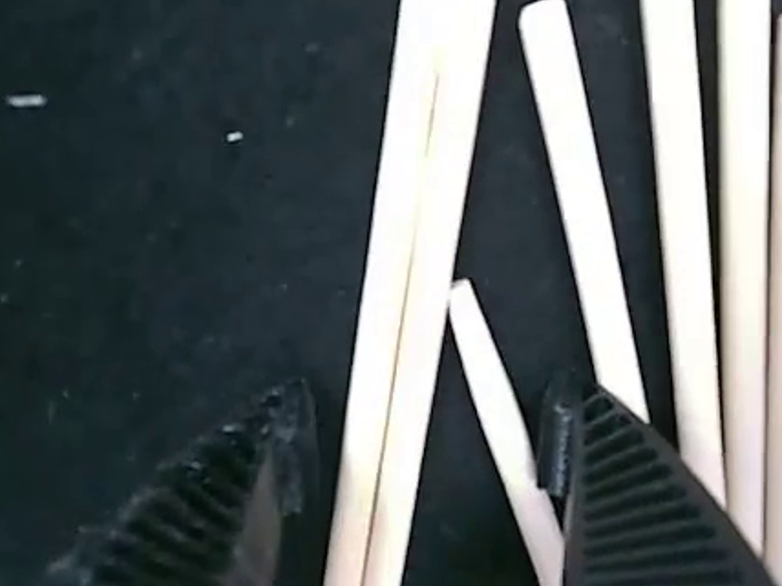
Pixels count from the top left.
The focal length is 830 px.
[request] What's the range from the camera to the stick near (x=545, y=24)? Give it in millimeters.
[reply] 102 millimeters
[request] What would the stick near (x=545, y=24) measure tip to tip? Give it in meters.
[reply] 0.055 meters
